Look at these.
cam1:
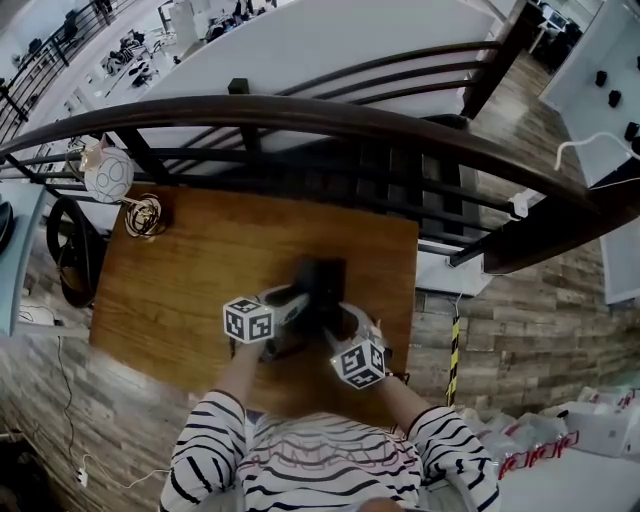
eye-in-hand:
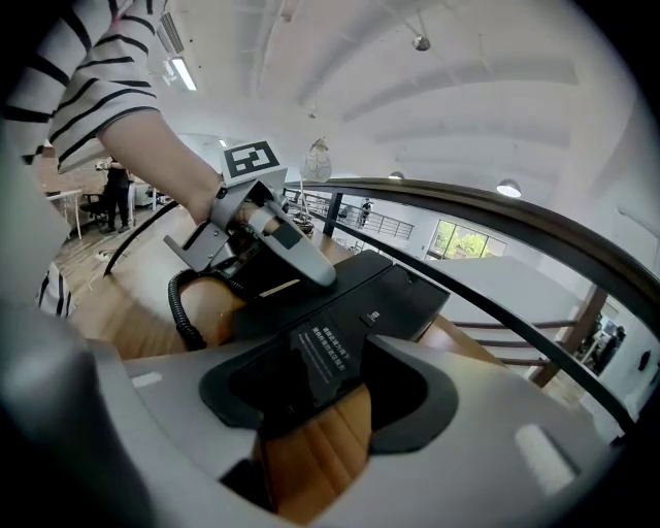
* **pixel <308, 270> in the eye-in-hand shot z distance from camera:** 15.1 centimeters
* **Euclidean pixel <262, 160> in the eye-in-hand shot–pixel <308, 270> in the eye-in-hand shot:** 13.1 centimeters
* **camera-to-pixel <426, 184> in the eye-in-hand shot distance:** 38.2 centimeters
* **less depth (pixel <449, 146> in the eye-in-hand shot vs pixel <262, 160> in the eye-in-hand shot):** Pixel <262, 160> in the eye-in-hand shot
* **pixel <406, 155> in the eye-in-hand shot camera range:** 465.5 centimeters
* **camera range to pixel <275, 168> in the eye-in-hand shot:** 14.7 centimeters
